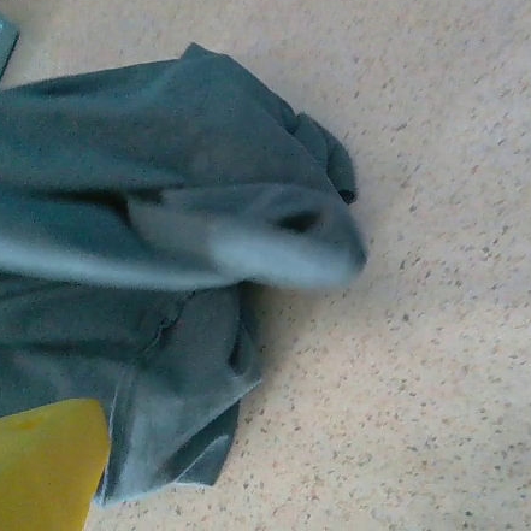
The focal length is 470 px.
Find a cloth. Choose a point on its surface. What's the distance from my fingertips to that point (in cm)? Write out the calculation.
Where the fingertips would meet: at (338, 422), depth ≈ 9.3 cm
Cloth: at (119, 199), depth ≈ 22.2 cm
Ahead = object depth - fingertip depth = 22.2 - 9.3 = 12.9 cm
Right of the fingertips ≈ -10.2 cm
Down from the fingertips ≈ -5.7 cm
Straight-line distance = √(ahead² + right² + down²) = √(12.9² + (-10.2)² + (-5.7)²) = 17.4 cm
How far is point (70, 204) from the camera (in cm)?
21.0
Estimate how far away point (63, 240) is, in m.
0.196
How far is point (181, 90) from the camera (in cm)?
25.2
